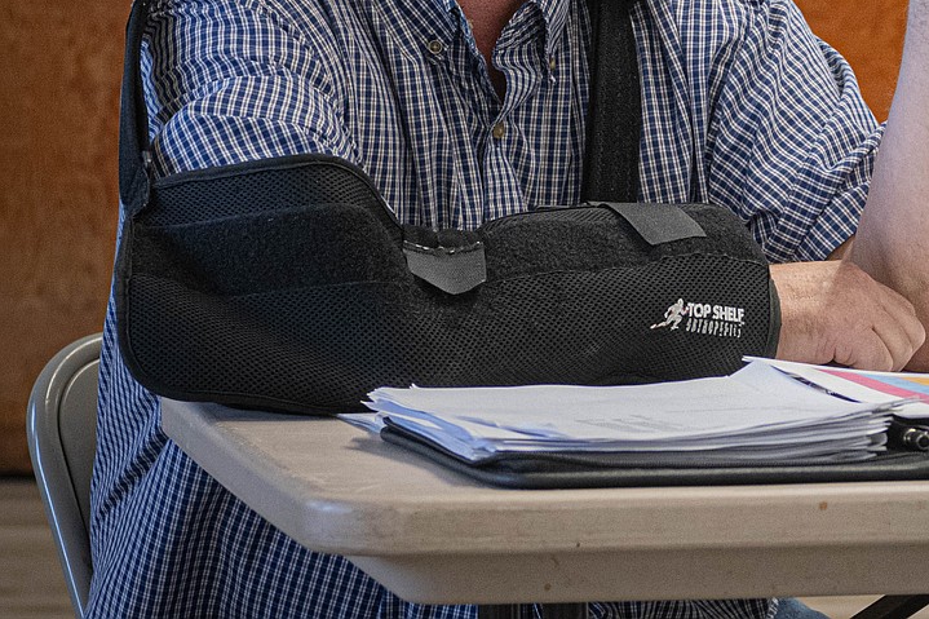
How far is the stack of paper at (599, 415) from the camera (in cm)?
357.3
